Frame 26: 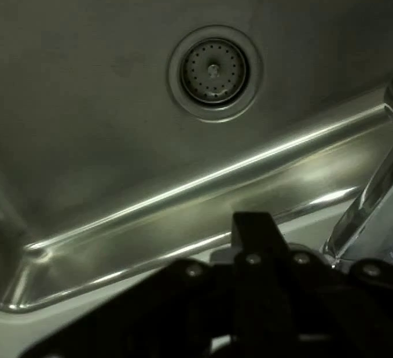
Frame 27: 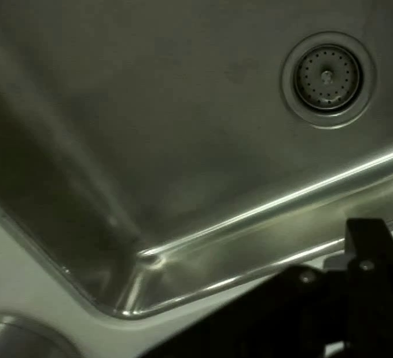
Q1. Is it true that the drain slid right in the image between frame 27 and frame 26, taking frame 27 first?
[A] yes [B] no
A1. B

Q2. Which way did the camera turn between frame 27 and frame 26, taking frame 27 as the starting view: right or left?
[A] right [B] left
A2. A

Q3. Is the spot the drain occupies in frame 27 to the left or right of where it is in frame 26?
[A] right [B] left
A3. A

